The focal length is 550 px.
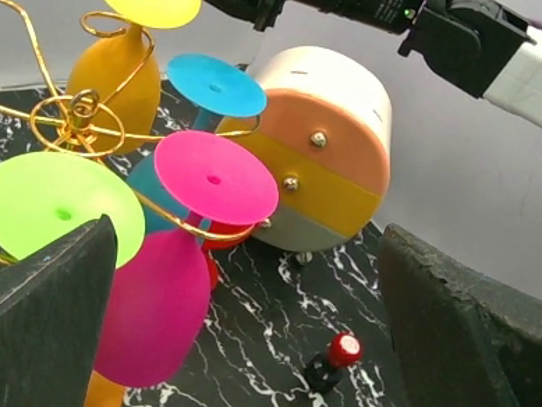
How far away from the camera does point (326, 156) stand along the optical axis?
2.191 ft

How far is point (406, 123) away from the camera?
92.2 centimetres

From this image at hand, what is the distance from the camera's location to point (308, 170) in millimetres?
684

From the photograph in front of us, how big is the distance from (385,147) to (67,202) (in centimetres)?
47.2

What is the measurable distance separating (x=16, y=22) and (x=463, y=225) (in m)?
0.75

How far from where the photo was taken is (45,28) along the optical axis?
78.6cm

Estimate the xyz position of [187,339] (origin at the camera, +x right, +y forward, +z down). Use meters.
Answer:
(-0.056, 0.367, 0.090)

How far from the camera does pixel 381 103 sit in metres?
0.73

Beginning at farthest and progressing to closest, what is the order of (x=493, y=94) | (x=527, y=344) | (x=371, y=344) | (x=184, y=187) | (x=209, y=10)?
1. (x=209, y=10)
2. (x=371, y=344)
3. (x=493, y=94)
4. (x=184, y=187)
5. (x=527, y=344)

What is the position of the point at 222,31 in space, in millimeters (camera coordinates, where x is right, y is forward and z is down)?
(-95, 1043, -336)

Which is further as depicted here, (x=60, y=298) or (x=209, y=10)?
(x=209, y=10)

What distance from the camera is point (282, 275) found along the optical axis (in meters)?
0.77

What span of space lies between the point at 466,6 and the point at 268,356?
0.45 meters

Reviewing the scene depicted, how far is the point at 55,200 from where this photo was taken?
0.825 feet

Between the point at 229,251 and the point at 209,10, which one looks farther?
the point at 209,10

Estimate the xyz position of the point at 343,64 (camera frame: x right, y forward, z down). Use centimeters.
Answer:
(9.9, 73.6, -18.9)

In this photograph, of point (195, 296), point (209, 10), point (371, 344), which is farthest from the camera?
point (209, 10)

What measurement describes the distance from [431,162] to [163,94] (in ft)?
1.55

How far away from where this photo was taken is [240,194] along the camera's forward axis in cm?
30.5

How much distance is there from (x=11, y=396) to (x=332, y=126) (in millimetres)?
583

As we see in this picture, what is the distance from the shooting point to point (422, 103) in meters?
0.89

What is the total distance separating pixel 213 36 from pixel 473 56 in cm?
72.1

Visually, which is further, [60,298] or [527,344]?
[60,298]
